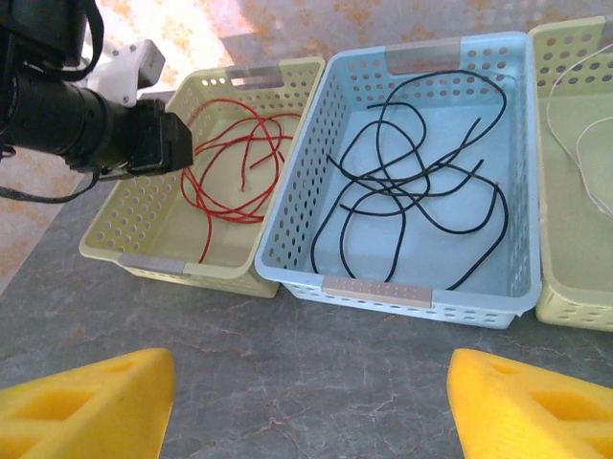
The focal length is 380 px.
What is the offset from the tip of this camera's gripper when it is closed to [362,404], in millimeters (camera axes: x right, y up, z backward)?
(43, -111, -214)

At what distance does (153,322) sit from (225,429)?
14.8cm

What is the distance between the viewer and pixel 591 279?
304 mm

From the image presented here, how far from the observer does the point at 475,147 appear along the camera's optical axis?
0.406 m

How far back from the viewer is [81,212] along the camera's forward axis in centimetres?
55.8

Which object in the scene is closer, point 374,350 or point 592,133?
point 374,350

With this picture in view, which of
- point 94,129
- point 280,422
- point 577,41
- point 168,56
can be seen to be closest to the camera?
point 94,129

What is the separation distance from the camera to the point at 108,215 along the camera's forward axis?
413 mm

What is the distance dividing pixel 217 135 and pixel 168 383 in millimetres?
505

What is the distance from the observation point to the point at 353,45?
51.2cm

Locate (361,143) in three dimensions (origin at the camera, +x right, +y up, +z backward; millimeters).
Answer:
(63, 101, -459)

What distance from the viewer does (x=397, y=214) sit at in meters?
0.392

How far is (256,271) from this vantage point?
0.327 meters

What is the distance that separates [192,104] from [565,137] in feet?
1.502

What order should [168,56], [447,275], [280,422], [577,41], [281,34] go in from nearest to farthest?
[280,422], [447,275], [577,41], [281,34], [168,56]

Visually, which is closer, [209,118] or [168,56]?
[209,118]

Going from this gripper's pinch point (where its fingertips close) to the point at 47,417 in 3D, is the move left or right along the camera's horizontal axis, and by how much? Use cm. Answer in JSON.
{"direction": "left", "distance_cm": 5.0}

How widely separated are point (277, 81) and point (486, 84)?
252mm

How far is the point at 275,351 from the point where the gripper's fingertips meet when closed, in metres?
0.274

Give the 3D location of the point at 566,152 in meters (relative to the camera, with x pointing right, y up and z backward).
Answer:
(0.257, 0.074, -0.373)

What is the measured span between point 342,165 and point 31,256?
465mm

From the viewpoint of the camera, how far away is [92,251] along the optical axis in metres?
0.378

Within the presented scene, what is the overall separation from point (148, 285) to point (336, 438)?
0.275 metres

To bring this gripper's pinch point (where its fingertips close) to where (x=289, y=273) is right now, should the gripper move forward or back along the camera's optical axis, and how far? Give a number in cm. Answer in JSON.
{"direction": "forward", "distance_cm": 20.3}

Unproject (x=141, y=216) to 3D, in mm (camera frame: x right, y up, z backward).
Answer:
(-206, 12, -454)

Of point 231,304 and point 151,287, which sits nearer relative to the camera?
point 231,304

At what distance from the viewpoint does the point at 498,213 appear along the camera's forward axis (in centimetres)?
35.7
